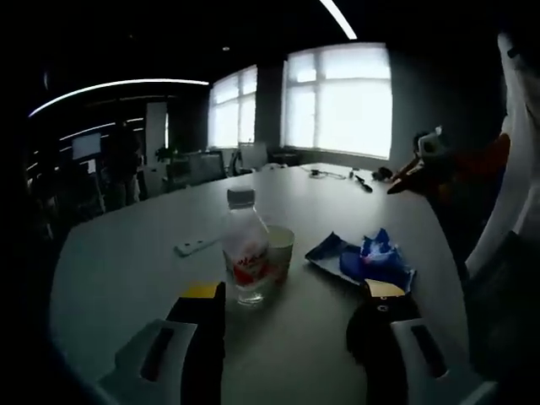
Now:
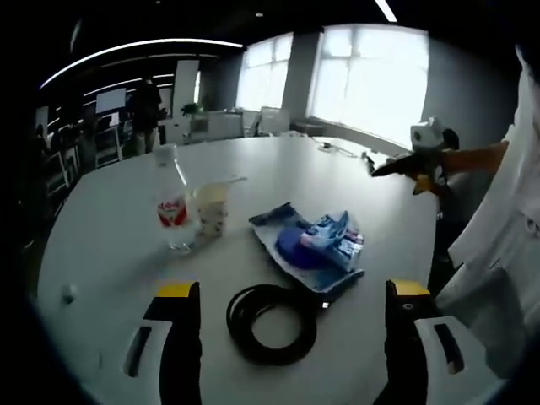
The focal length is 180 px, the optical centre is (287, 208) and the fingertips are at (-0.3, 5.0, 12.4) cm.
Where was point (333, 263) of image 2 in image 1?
[396, 271]
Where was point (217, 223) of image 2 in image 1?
[286, 266]
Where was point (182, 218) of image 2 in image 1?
[266, 269]
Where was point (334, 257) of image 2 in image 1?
[396, 266]
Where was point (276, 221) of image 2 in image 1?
[330, 251]
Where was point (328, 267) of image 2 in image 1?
[393, 275]
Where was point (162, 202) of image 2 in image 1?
[245, 256]
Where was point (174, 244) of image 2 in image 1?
[246, 298]
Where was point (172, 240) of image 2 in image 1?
[244, 295]
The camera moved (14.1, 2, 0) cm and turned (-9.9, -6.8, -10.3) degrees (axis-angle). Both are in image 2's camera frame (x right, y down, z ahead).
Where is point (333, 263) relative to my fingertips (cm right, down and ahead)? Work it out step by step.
In image 1: (396, 271)
Lens distortion: too large to triangulate
Estimated depth ≈ 27.3 cm
Right of the camera ≈ 7.3 cm
Down from the camera ≈ 9.0 cm
From the fingertips = (right, down, depth) - fingertips = (7.3, 9.0, 27.3) - (-0.3, 5.0, 12.4) = (7.6, 4.0, 14.9) cm
Would the fingertips close on that exact spot? no
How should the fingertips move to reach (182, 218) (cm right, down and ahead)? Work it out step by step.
In image 1: (266, 269)
Lens distortion: too large to triangulate
Estimated depth ≈ 22.6 cm
Right of the camera ≈ -15.1 cm
Down from the camera ≈ 1.4 cm
From the fingertips = (right, down, depth) - fingertips = (-15.1, 1.4, 22.6) - (-0.3, 5.0, 12.4) = (-14.8, -3.6, 10.2) cm
Would the fingertips close on that exact spot? no
